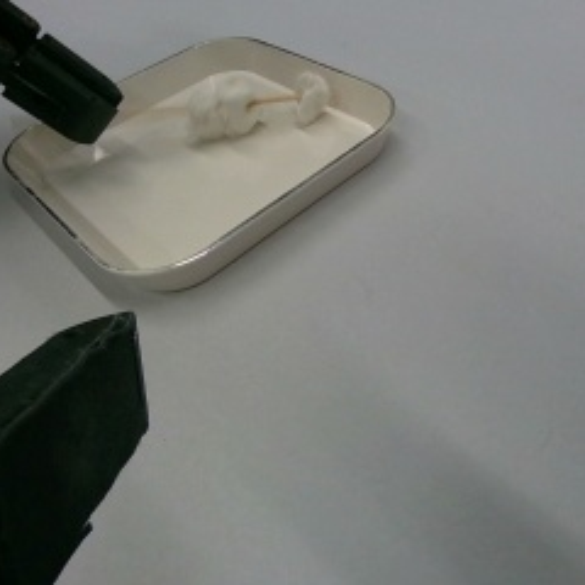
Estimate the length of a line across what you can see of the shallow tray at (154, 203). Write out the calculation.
Real span: about 16.0 cm
Opposite edges: (53, 236), (359, 80)
Span in pixels = sqrt((359 - 53)^2 + (236 - 80)^2) = 343 px
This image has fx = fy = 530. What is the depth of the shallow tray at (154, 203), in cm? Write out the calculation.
Distance from the camera = focal length * real span / span in pixels = 530 * 16.0 / 343 = 24.7 cm
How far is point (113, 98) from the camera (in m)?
0.241
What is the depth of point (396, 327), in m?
0.182
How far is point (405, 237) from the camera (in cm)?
21.0
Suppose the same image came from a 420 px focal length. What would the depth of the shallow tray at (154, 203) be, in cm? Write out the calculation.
Distance from the camera = focal length * real span / span in pixels = 420 * 16.0 / 343 = 19.6 cm
